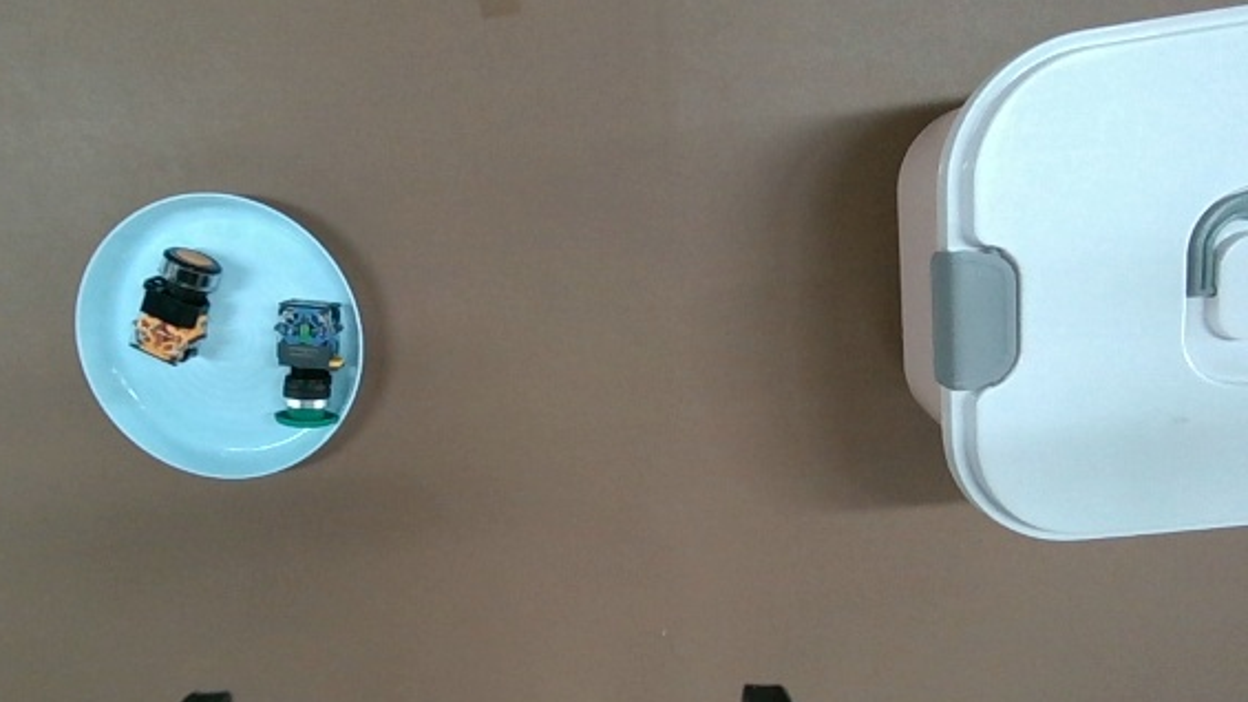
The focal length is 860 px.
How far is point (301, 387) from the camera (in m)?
0.54
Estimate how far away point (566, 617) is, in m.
0.60
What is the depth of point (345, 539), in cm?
59.1
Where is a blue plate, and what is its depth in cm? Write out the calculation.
Position in the image: (199, 416)
Endpoints: (78, 336), (361, 336)
Size in pixels = 361 - 78 = 283 px
Physical size ≈ 18.2 cm
Distance = focal length · physical size / size in pixels = 860 · 18.2 / 283 = 55.3 cm
